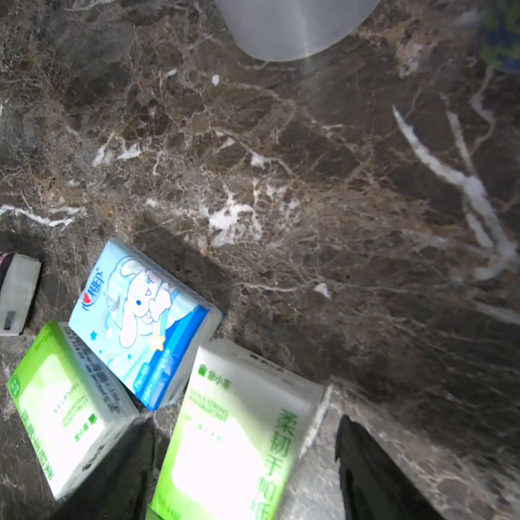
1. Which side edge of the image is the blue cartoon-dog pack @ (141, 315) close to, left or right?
left
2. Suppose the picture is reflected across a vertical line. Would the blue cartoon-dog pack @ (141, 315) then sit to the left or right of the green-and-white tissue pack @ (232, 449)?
right
